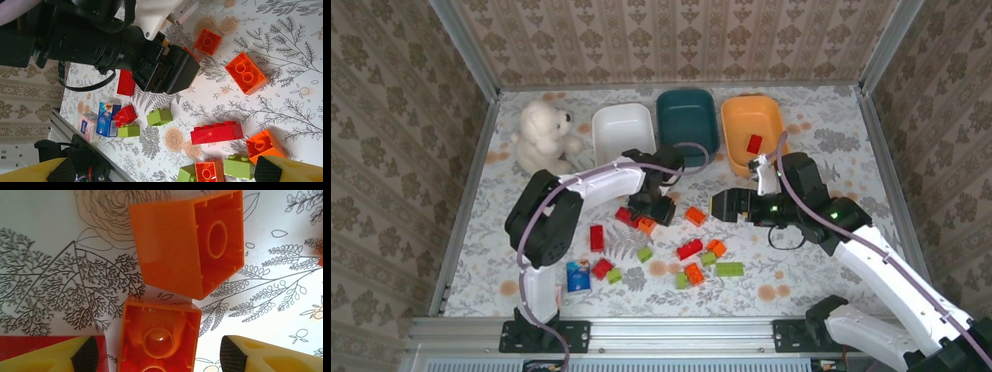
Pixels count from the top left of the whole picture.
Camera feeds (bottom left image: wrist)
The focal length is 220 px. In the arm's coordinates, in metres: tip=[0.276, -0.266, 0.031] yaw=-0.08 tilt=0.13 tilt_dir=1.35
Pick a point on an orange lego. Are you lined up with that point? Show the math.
Orange lego: at (156, 338)
Spot straight below the gripper: (159, 345)
Gap right in the picture ~ -0.001 m
Gap up in the picture ~ 0.005 m
Picture right, in the arm's axes = (cos(yaw), sin(yaw)) = (cos(-0.08), sin(-0.08)) = (0.997, -0.080)
Picture up, in the arm's axes = (-sin(yaw), cos(yaw)) = (0.080, 0.997)
Move = gap right * picture right + gap up * picture up = -0.001 * (0.997, -0.080) + 0.005 * (0.080, 0.997) = (-0.001, 0.005) m
New position = tip + move = (0.276, -0.266) + (-0.001, 0.005) = (0.275, -0.261) m
Distance to move = sqrt((-0.001)**2 + 0.005**2) = 0.005 m
Lined up (within 0.02 m)? 0.005 < 0.02, so yes
